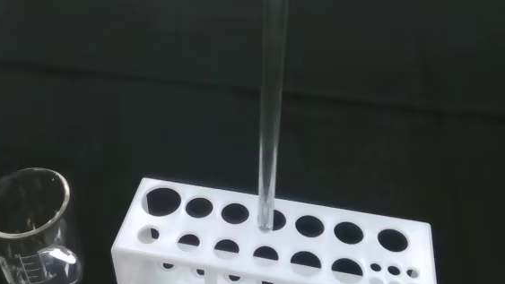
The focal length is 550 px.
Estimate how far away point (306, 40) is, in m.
0.771
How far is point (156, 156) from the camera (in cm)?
59.1
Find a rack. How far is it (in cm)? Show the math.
Position in the image: (272, 236)
Endpoints: (118, 232), (430, 232)
Apparent span = 430 − 118 = 312 px
Real span ≈ 23.5 cm
Depth = focal length × real span / apparent span = 550 × 23.5 / 312 = 41.4 cm
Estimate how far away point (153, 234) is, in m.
0.422
